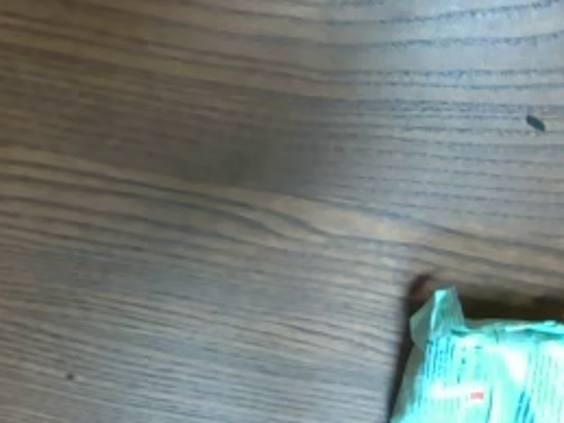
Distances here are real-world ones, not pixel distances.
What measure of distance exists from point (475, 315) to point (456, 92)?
0.308ft

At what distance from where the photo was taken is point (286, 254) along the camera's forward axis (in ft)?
0.953

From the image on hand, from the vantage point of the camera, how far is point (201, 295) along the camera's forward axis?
29.7 centimetres

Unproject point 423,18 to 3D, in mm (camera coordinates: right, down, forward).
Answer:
(53, -72, 259)

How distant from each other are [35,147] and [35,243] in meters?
0.040

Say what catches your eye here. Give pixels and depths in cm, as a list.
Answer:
- teal packet [486, 415]: 28.2 cm

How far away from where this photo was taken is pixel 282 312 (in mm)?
299

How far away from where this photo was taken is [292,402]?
312 mm

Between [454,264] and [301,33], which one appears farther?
[454,264]

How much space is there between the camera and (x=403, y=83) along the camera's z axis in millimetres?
267

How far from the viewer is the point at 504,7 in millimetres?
257

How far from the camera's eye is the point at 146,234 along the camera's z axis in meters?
0.289

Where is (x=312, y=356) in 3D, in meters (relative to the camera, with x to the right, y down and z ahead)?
(0.013, 0.061, 0.305)

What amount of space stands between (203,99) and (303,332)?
4.17 inches

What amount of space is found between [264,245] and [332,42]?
0.086 metres

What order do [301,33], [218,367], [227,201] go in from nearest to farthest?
[301,33] → [227,201] → [218,367]

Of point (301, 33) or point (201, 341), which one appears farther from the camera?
point (201, 341)

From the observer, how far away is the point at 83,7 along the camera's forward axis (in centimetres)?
26.1
